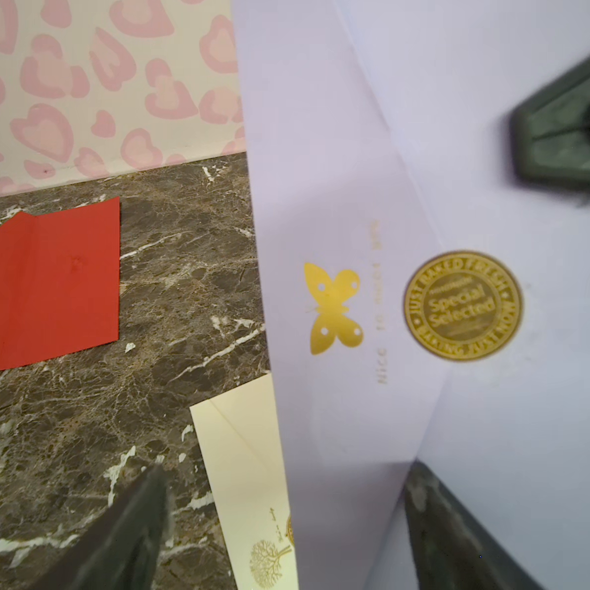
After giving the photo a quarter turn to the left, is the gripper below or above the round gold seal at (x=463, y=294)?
Below.
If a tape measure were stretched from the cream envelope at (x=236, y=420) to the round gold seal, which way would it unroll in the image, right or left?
Right.
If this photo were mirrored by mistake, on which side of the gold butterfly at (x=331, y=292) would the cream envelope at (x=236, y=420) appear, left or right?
Right.
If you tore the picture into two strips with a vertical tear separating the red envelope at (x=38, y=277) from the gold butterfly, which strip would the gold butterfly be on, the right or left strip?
Right.
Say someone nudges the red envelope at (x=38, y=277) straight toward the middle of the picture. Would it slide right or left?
Right.
